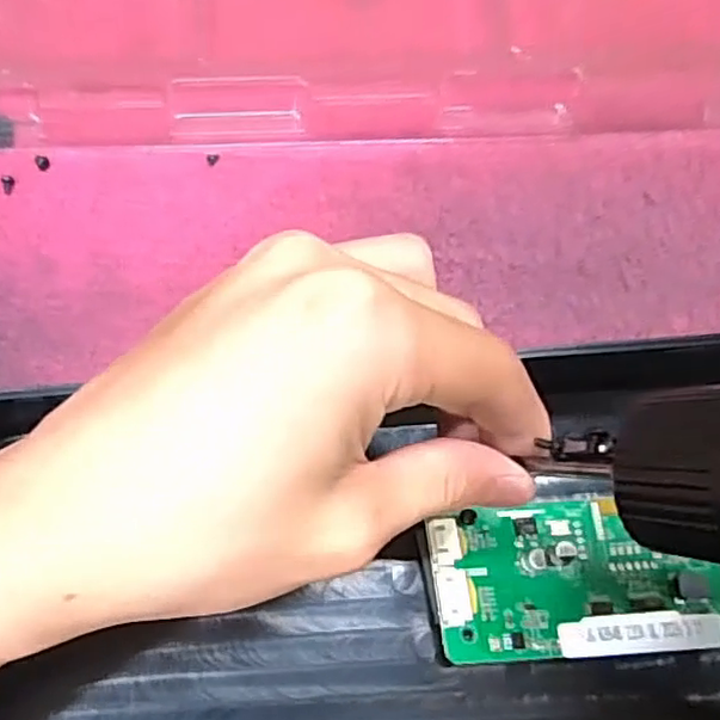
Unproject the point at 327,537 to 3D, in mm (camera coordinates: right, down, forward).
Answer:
(-7, 37, 151)

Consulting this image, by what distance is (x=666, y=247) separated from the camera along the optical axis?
30.5 cm

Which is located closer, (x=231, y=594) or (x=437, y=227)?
(x=231, y=594)

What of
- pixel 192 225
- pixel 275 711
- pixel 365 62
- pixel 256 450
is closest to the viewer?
pixel 256 450

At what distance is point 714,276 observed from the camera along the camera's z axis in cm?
30.3

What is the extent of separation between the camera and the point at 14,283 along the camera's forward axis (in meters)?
0.254

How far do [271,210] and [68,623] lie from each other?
0.188 metres

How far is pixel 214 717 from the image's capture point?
8.37 inches

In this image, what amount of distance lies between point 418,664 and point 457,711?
0.018 meters

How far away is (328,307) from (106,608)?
73 mm

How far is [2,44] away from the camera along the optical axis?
28.8 centimetres

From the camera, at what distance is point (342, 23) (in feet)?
1.024

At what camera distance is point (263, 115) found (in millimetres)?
293

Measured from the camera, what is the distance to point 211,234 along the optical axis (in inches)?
10.86

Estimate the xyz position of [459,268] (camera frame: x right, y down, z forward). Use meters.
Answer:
(0.033, -0.032, 0.287)

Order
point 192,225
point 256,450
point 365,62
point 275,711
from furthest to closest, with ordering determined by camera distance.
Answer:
1. point 365,62
2. point 192,225
3. point 275,711
4. point 256,450

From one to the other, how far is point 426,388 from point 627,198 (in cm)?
18.7

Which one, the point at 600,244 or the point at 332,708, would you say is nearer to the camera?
the point at 332,708

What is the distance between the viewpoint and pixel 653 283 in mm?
298

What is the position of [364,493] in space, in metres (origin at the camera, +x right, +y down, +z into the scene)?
(0.000, 0.029, 0.159)

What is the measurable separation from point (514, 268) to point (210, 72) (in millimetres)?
138

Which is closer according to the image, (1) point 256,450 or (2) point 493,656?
(1) point 256,450

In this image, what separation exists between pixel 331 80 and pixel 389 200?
0.054 meters
